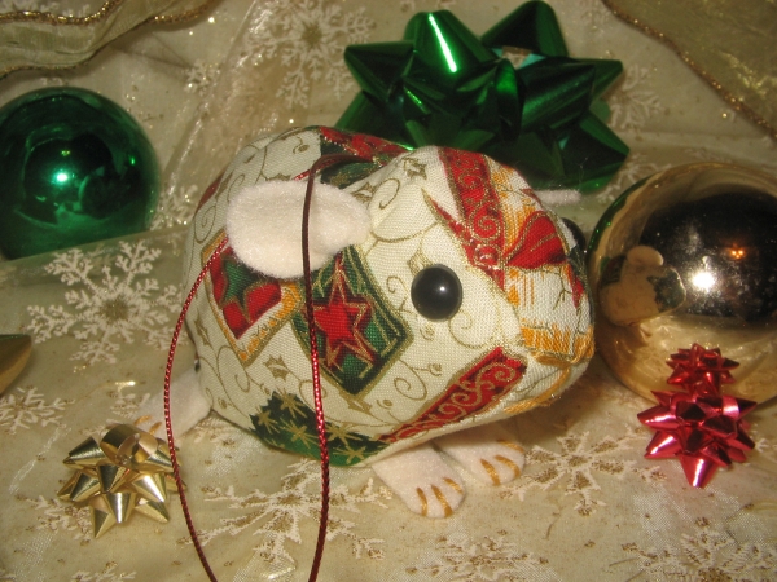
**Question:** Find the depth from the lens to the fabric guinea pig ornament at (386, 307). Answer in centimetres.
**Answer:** 26.8 centimetres.

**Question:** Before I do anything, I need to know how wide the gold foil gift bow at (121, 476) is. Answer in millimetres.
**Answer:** Roughly 29 millimetres.

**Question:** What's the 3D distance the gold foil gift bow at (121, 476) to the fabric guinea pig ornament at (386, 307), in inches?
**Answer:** That's roughly 3.4 inches.

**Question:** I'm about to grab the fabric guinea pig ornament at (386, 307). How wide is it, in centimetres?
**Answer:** 7.6 centimetres wide.

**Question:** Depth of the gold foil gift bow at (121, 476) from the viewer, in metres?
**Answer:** I'd say 0.299 metres.

